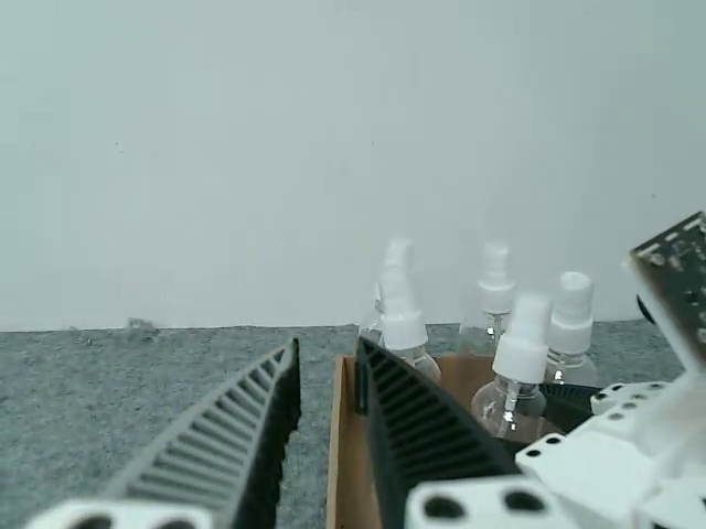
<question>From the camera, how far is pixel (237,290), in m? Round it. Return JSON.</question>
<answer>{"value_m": 0.54}</answer>
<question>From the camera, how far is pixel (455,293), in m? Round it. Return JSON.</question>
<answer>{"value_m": 0.55}</answer>
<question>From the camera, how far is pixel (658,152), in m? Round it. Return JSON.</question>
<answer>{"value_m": 0.49}</answer>
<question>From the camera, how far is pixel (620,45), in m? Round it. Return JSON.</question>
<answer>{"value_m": 0.45}</answer>
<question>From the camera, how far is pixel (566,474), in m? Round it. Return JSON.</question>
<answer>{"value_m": 0.18}</answer>
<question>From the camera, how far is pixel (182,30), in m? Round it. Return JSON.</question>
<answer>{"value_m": 0.44}</answer>
